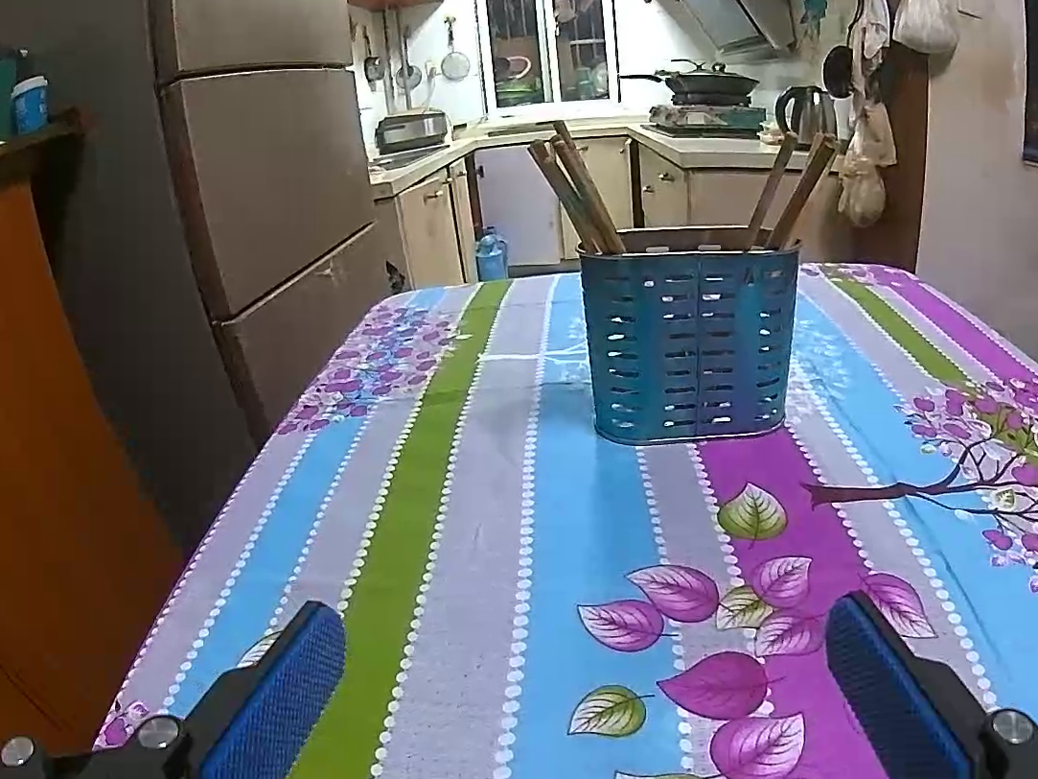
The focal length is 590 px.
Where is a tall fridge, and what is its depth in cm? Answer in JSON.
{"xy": [265, 184], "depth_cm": 73.7}
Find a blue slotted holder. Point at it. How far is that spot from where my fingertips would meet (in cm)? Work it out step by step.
Where the fingertips would meet: pixel (585, 598), depth ~ 13.1 cm
Blue slotted holder: pixel (686, 331), depth ~ 38.6 cm
Forward = object depth - fingertip depth = 38.6 - 13.1 = 25.5 cm
Right of the fingertips ~ 6.7 cm
Down from the fingertips ~ -11.1 cm
Straight-line distance = sqrt(forward**2 + right**2 + down**2) = sqrt(25.5**2 + 6.7**2 + (-11.1)**2) = 28.6 cm
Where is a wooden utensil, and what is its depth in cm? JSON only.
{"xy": [819, 158], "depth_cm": 35.5}
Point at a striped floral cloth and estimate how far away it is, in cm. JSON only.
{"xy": [585, 773], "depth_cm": 22.6}
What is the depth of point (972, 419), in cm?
41.8
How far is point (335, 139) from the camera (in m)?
0.935
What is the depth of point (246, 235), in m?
0.709
